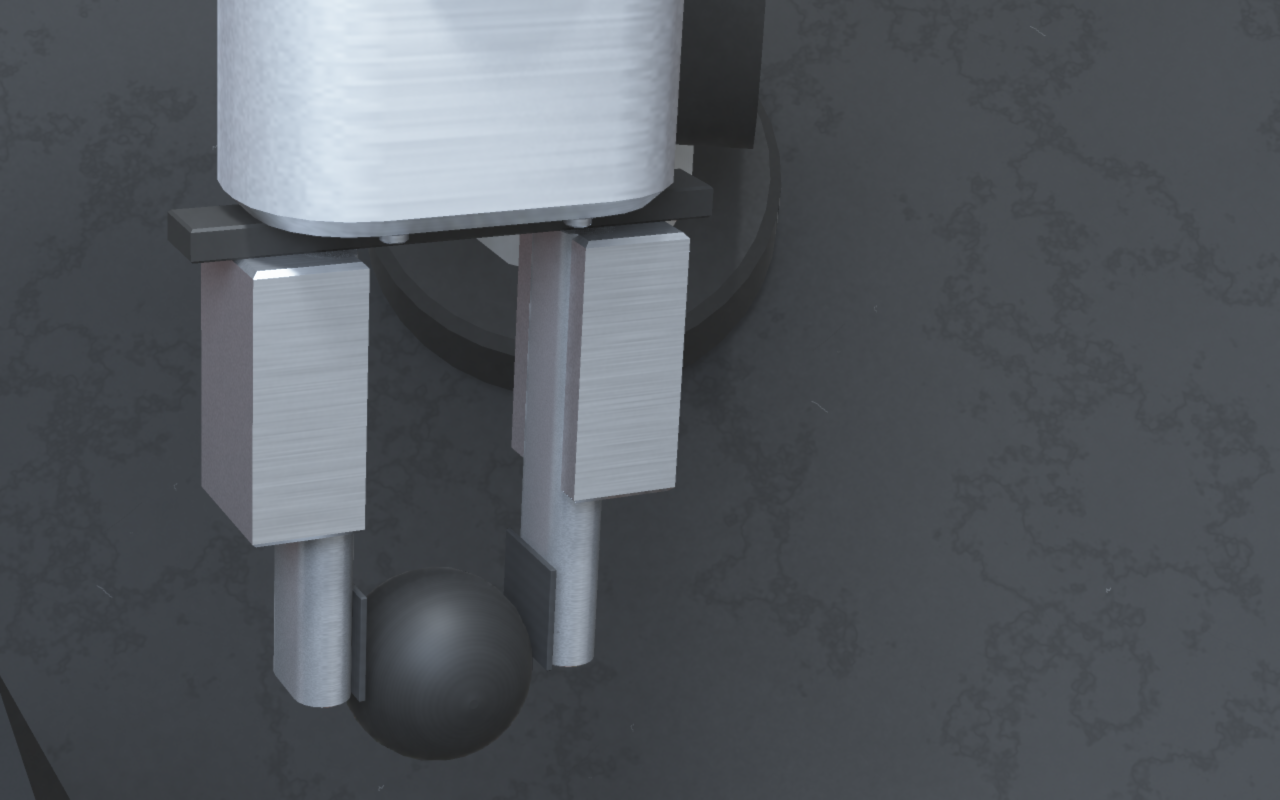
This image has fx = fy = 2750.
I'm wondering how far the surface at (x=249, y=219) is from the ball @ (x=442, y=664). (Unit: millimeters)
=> 89mm
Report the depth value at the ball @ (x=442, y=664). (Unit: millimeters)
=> 493mm
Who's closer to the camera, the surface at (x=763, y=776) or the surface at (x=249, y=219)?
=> The surface at (x=249, y=219)
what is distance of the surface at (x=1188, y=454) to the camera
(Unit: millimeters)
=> 928mm
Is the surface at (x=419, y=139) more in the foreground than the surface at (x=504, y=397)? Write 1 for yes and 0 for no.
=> 1
